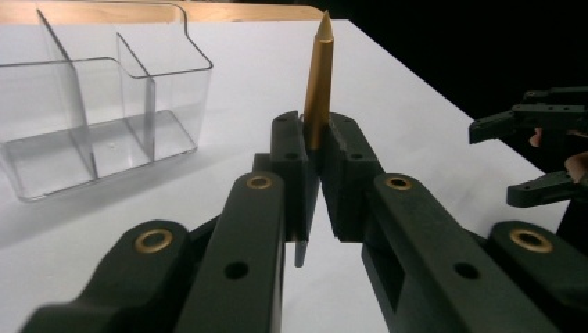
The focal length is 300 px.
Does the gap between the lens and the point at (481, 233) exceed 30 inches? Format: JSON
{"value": false}
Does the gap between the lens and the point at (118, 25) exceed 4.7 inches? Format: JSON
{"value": true}
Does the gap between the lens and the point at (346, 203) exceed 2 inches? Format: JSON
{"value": true}
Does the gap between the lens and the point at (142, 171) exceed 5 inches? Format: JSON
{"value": true}
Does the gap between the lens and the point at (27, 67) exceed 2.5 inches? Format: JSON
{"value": true}
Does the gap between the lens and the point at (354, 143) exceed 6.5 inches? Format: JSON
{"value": false}
